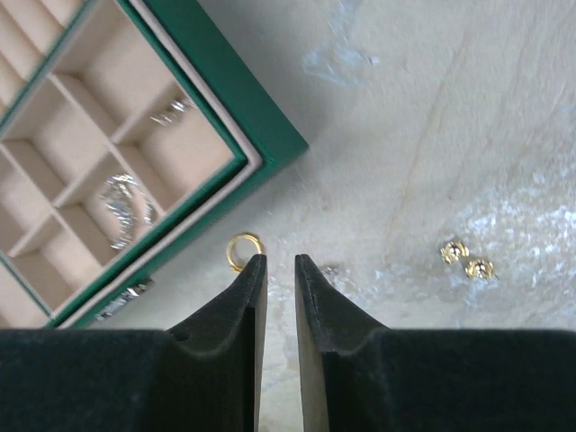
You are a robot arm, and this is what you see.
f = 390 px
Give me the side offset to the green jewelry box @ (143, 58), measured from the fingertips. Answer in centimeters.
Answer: It comes to 6.0 cm left.
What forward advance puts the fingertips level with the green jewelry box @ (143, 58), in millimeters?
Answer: Looks like 82 mm.
